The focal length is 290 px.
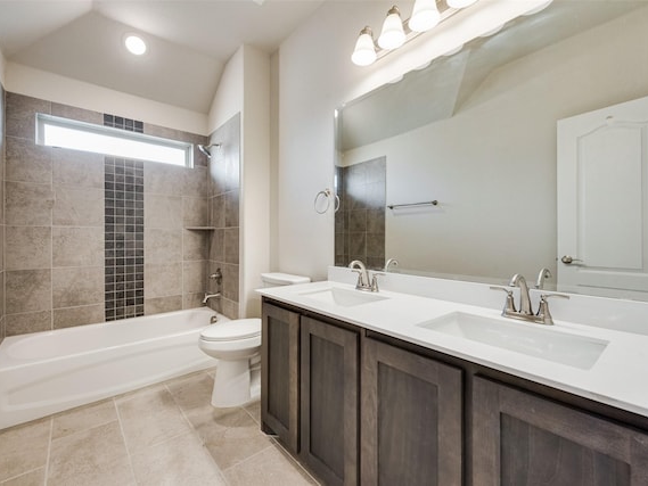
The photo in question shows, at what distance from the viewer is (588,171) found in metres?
1.08

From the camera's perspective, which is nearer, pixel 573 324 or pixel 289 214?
pixel 573 324

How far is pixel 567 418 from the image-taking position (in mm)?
648

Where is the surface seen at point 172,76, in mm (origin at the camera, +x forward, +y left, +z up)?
(2726, 1450, 1585)

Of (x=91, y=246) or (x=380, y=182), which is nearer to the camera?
(x=380, y=182)

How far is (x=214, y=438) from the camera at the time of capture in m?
1.64

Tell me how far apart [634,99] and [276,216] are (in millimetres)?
2223

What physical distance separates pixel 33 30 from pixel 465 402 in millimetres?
3409

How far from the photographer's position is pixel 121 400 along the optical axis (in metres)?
2.01

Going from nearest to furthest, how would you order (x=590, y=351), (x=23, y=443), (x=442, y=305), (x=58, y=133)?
(x=590, y=351) < (x=442, y=305) < (x=23, y=443) < (x=58, y=133)

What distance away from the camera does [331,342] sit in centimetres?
120

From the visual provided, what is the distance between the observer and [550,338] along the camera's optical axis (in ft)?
3.22

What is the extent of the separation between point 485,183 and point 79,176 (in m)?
3.14

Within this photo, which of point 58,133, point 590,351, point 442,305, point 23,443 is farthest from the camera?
point 58,133

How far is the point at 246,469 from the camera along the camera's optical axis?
1.42m

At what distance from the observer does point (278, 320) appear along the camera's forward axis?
1.51m

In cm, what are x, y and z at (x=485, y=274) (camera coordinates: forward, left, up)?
(132, -72, -14)

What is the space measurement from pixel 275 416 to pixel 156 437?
0.72 meters

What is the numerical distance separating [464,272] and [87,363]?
2.46 meters

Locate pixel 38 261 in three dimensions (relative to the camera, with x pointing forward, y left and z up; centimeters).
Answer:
(233, 236, -15)

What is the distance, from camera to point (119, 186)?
8.79 ft

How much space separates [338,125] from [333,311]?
1.37 meters

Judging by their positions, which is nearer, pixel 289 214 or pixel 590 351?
pixel 590 351
